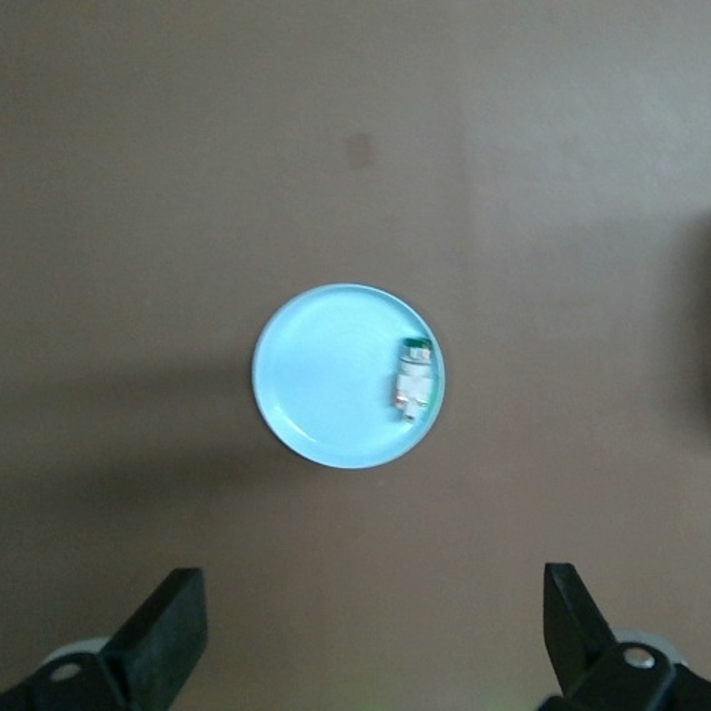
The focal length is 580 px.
up-down alignment to the light blue plate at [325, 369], tool frame: Up by 1.9 centimeters
the light blue plate lateral offset from the jaws: Left by 7.9 centimeters
the light blue plate depth (from camera): 57.1 centimeters
